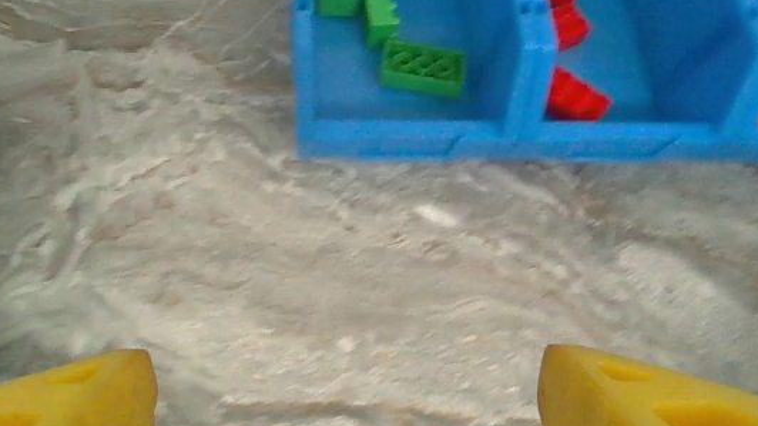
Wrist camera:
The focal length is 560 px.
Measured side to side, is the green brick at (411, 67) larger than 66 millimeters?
Nope

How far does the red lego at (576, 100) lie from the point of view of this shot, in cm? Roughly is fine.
Looks like 43 centimeters.

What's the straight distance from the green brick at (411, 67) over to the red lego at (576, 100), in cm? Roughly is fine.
~13 centimeters

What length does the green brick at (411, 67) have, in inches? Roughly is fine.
Somewhere around 3 inches.

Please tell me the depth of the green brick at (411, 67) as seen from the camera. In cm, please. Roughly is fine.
The camera is 44 centimeters from the green brick at (411, 67).

